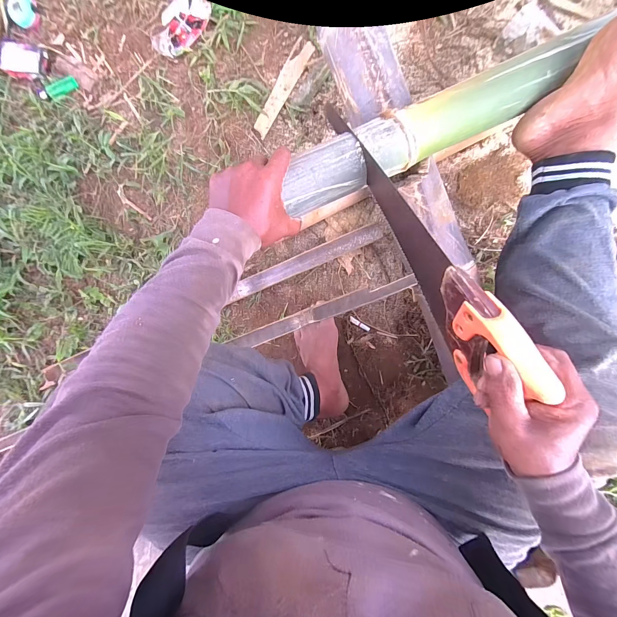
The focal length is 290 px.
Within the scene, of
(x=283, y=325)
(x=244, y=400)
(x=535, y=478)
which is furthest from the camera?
(x=283, y=325)

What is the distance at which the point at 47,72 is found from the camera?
676 mm

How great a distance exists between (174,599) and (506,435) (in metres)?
0.28

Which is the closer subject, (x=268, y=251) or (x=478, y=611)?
(x=478, y=611)

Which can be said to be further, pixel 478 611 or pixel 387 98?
pixel 387 98

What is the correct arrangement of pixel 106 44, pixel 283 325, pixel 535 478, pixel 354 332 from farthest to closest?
pixel 106 44
pixel 354 332
pixel 283 325
pixel 535 478

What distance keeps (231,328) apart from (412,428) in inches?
15.98

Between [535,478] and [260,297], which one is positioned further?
[260,297]

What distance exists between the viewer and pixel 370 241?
1.856ft

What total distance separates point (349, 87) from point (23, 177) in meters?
0.76

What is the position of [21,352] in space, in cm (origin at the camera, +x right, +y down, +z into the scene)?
(-70.3, 10.8, 71.1)

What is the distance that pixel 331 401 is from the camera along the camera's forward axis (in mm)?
528

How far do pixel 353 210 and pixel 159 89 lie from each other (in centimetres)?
50.4

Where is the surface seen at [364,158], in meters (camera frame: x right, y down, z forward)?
(0.072, -0.193, 0.373)

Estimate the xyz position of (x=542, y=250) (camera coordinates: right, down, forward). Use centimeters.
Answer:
(30.3, -7.5, 37.7)

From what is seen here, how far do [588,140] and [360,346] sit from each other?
44.1 centimetres

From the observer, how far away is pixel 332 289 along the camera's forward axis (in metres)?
0.60

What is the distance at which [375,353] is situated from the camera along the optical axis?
1.934 feet

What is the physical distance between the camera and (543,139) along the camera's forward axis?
0.39 metres

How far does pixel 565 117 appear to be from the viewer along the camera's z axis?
1.214 ft

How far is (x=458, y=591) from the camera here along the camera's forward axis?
0.674ft

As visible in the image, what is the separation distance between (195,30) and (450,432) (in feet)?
3.00

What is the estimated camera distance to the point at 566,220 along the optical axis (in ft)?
1.21
